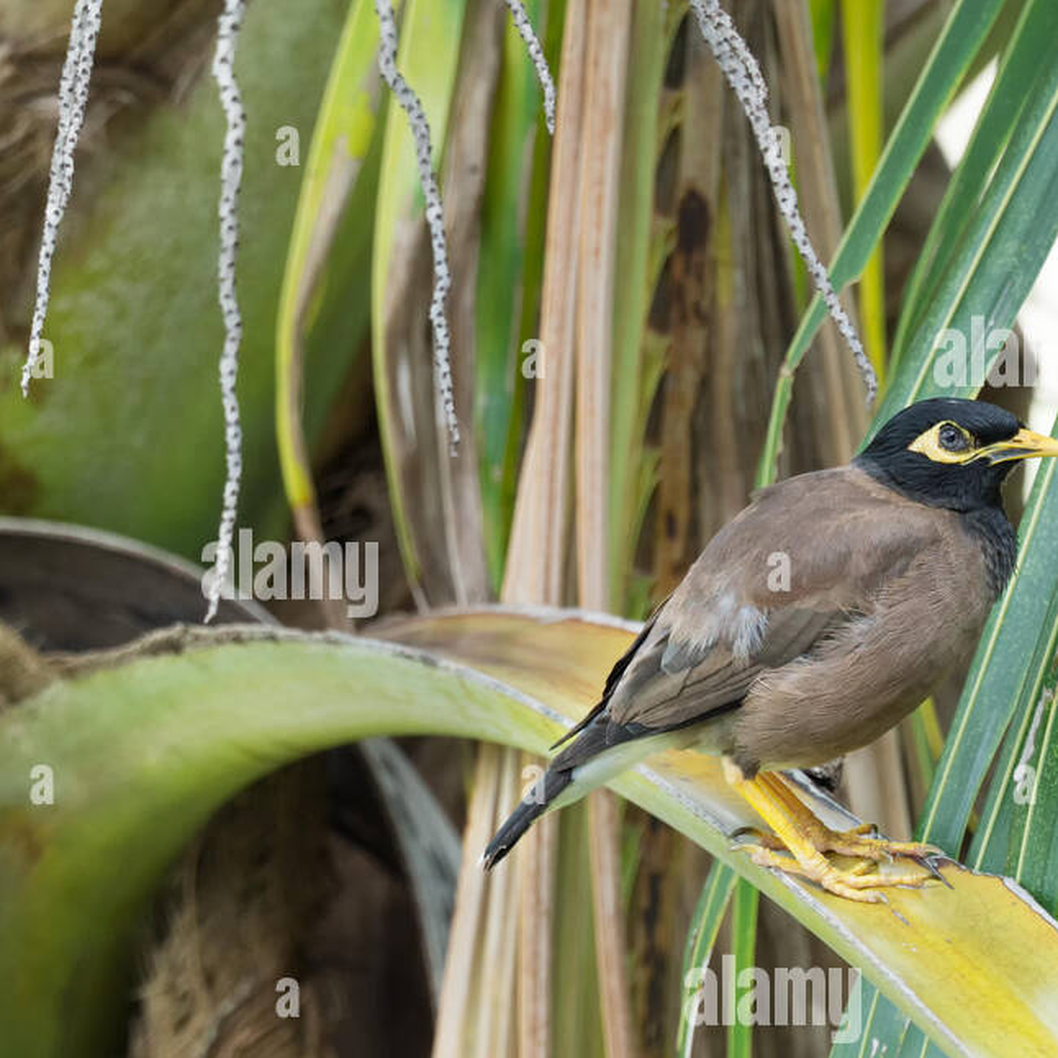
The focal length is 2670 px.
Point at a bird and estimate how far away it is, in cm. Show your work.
Location: (814, 637)
Edges: (490, 867), (1019, 425)
Apparent size = √((1019 - 490)² + (867 - 425)²) = 689 px
Real size ≈ 18.3 cm
Distance = focal length · real size / apparent size = 2670 · 18.3 / 689 = 70.9 cm
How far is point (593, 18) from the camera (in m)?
0.797
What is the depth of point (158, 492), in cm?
100.3
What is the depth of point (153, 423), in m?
0.995
